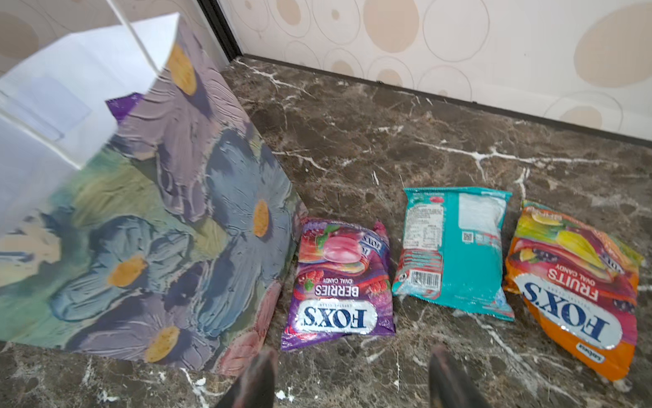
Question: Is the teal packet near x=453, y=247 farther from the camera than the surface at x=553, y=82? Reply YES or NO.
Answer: NO.

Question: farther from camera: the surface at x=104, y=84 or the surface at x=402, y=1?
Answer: Farther: the surface at x=402, y=1

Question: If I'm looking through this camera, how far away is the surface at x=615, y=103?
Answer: The depth is 0.375 m.

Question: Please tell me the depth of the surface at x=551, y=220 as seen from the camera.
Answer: Around 0.309 m.

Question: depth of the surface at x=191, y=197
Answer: I'd estimate 0.204 m.

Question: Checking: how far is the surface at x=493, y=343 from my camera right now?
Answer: The camera is 0.290 m from the surface at x=493, y=343.

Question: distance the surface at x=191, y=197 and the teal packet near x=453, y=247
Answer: approx 0.272 m

